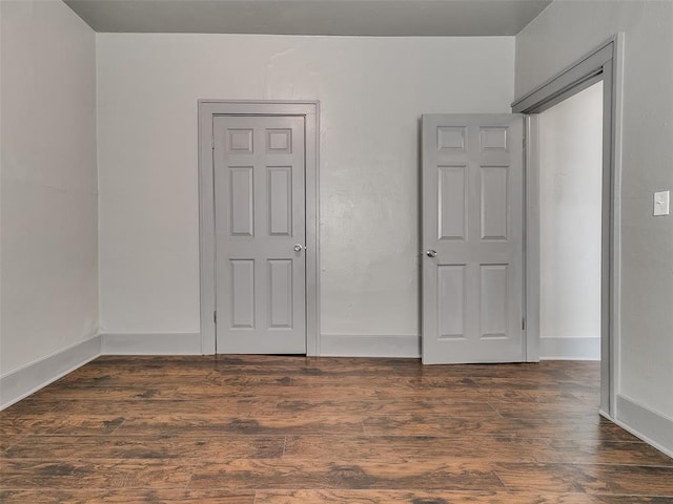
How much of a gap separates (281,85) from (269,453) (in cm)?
298

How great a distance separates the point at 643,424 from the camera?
7.43 feet

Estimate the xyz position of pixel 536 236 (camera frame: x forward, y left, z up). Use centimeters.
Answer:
(366, -168, 13)

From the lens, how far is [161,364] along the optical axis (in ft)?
11.7

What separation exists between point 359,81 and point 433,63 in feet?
2.21

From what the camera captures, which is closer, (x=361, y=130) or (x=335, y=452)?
(x=335, y=452)

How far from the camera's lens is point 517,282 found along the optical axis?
3646 mm

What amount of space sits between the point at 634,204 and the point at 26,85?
378 cm

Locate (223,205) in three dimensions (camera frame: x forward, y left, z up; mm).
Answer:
(3846, 996, 412)

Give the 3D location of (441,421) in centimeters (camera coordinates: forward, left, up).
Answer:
(245, -59, -95)

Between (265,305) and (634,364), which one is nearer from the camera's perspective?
(634,364)

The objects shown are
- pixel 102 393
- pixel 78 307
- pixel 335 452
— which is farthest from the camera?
pixel 78 307

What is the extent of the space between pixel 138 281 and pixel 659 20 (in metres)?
4.00

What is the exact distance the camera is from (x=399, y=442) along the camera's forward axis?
2.19 m

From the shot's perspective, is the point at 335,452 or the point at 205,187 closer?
the point at 335,452

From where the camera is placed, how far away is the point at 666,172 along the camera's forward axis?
2148 millimetres

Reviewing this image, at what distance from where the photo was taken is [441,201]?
11.8 feet

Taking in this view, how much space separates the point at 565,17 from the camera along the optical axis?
302 cm

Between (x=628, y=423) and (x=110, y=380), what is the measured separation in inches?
130

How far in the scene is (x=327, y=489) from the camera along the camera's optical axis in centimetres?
179

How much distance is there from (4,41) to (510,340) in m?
4.15

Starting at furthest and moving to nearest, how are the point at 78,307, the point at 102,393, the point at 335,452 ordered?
the point at 78,307 → the point at 102,393 → the point at 335,452

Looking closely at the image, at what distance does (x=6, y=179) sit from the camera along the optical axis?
2678mm
